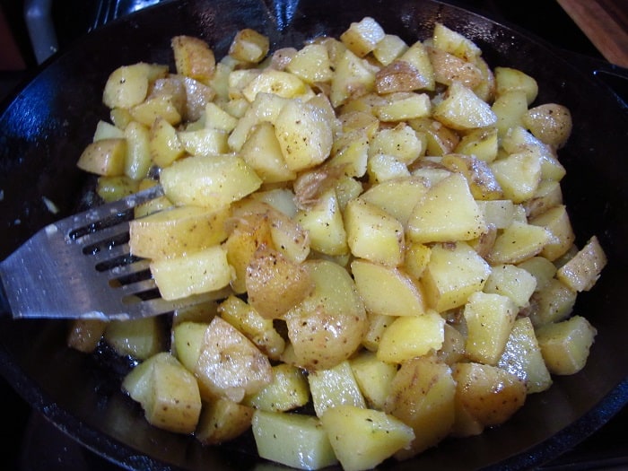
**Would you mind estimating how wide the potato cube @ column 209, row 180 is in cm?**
In reality, the potato cube @ column 209, row 180 is 2.0 cm wide.

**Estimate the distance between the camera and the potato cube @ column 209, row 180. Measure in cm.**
The estimated depth of the potato cube @ column 209, row 180 from the camera is 33.6 cm.

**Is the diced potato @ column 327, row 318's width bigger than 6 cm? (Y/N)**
N.

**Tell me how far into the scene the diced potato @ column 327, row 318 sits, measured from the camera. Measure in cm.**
The range from the camera to the diced potato @ column 327, row 318 is 31.8 cm.

